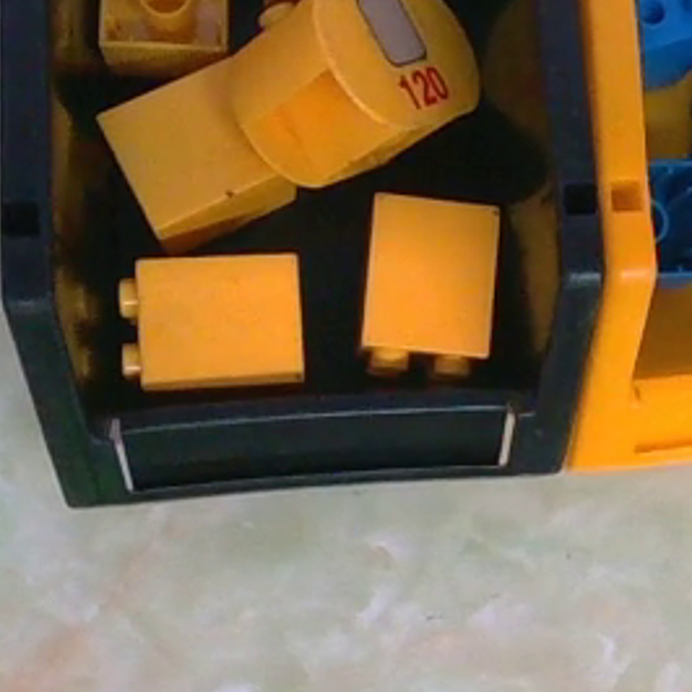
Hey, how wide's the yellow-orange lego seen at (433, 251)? In reality, the yellow-orange lego seen at (433, 251) is 31 millimetres wide.
